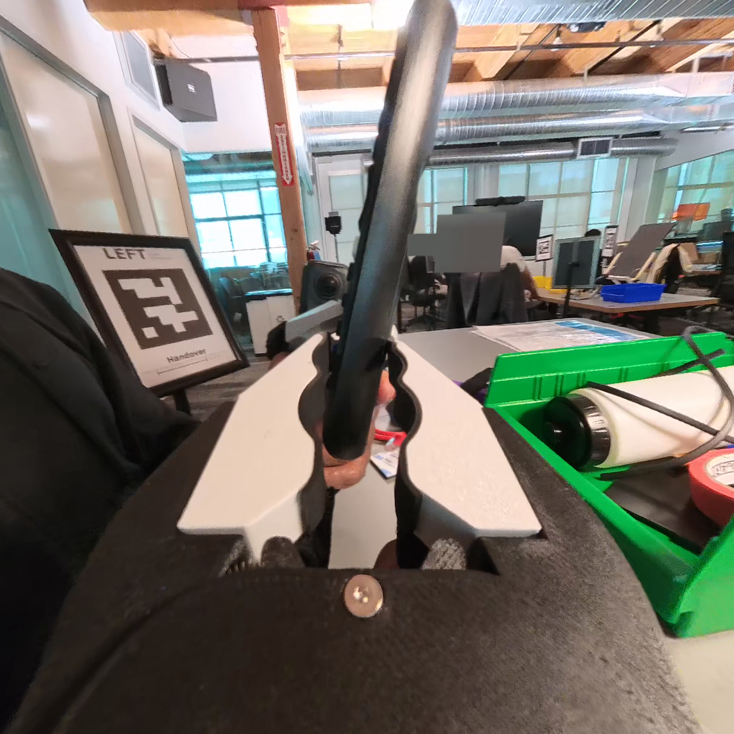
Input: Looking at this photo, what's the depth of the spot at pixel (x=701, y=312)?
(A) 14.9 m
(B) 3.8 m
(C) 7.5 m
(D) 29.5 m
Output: (B)
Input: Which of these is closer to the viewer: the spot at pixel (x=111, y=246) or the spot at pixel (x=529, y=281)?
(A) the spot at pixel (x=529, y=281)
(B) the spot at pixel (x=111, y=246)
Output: (B)
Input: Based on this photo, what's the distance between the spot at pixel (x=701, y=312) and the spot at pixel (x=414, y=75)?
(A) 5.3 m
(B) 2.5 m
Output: (A)
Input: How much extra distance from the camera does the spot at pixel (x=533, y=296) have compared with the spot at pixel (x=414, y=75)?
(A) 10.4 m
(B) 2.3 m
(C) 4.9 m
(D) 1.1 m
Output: (B)
